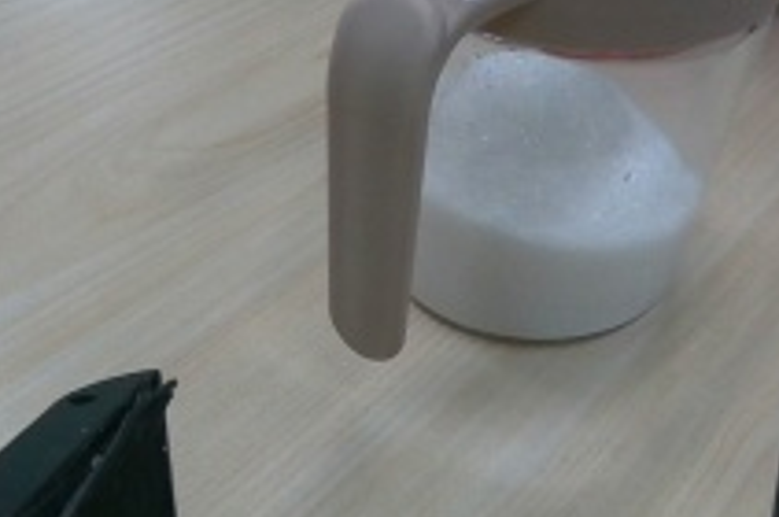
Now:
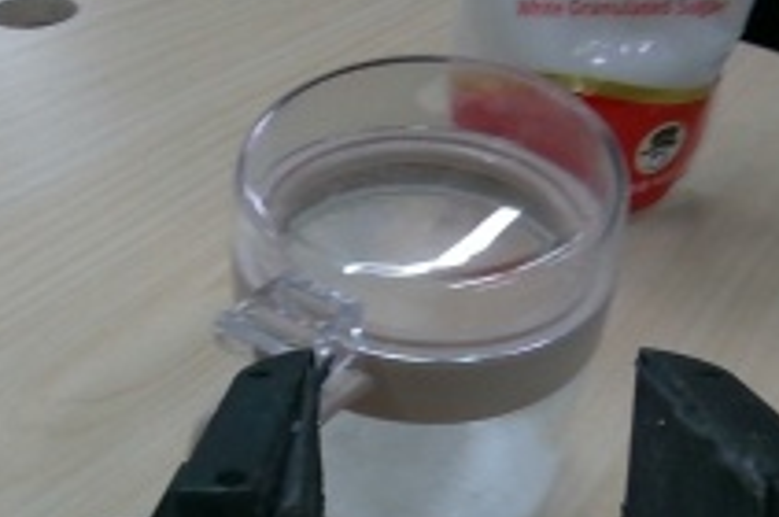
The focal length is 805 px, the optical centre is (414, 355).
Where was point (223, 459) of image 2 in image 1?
on the gripper
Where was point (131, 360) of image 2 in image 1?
[236, 117]
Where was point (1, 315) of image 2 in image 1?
[105, 75]
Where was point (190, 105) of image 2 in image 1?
out of view
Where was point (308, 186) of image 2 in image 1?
out of view
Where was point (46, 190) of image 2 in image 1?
out of view
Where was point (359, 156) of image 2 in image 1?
out of view
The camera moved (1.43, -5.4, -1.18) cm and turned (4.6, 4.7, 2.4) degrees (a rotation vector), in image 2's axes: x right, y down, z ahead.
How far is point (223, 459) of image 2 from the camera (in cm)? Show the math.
Same point in image 1: it moves with the camera, so can't triangulate
Depth ≈ 7.8 cm
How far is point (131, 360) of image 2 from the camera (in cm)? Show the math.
Same point in image 1: (236, 117)
Lens distortion: small
With the camera's turn undone = (236, 117) rotated by (-4.6, -4.7, -2.4) degrees = (161, 190)
Shift in y = 190 - 360 = -170 px
Pixels from centre = 190 - 355 = -165 px
Depth = (focal length · move down - pixels from centre · move ahead) / shift = (805 · (-5.4) - (-165) · (-1.18)) / (-170) = (-4347 - 194.7) / (-170) = -4541.7 / (-170) = 26.7 cm
